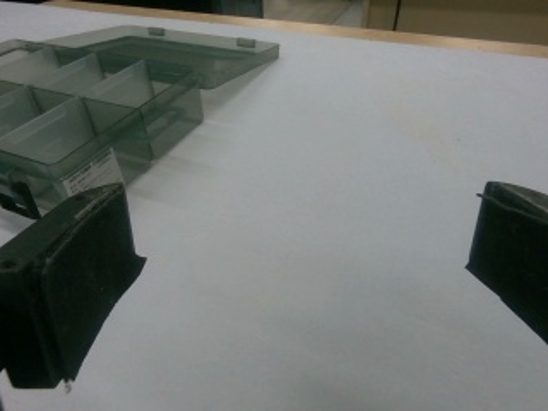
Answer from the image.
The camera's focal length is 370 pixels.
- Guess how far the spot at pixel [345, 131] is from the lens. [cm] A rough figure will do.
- 27 cm
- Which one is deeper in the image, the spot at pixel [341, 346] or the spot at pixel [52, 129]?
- the spot at pixel [52, 129]
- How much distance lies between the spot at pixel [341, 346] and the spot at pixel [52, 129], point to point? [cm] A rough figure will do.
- 20 cm
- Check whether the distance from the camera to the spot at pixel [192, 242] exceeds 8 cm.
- yes
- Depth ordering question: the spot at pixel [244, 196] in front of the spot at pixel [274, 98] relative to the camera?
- yes
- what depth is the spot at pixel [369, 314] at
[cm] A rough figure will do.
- 16 cm
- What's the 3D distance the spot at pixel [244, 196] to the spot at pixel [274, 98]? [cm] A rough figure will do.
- 13 cm
